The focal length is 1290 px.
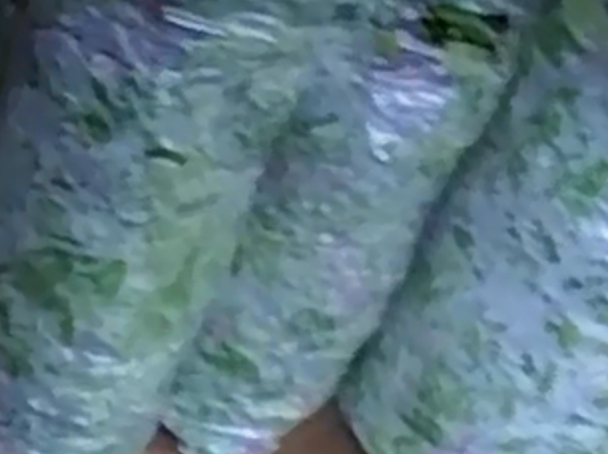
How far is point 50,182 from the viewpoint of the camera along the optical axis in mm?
1199

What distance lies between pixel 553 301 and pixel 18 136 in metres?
0.542

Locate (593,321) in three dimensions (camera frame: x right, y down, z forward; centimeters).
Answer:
(27.8, 9.1, 126.5)

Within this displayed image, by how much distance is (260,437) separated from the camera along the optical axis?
147.7 centimetres

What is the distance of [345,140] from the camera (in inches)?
49.50

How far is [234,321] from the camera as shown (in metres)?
1.392

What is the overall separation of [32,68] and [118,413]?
375 millimetres

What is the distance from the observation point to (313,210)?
1.299 m

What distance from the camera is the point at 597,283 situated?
48.83 inches

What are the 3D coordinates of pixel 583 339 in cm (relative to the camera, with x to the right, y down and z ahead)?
(27.1, 10.9, 127.7)

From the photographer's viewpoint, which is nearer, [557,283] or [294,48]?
[294,48]

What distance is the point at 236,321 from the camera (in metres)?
1.390

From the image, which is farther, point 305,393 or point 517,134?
point 305,393

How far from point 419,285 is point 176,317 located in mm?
265

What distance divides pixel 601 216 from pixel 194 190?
37.6 centimetres

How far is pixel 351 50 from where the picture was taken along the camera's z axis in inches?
48.32

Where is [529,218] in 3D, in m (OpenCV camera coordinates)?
(0.218, -0.009, 1.269)

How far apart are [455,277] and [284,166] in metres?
0.218

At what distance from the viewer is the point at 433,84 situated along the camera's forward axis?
4.006 feet

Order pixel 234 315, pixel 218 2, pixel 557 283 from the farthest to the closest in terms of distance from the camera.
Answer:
pixel 234 315
pixel 557 283
pixel 218 2

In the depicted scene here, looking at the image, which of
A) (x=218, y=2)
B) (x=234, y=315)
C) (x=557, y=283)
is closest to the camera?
(x=218, y=2)

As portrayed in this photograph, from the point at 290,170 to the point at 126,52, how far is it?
9.17 inches

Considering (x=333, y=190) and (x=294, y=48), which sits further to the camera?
(x=333, y=190)
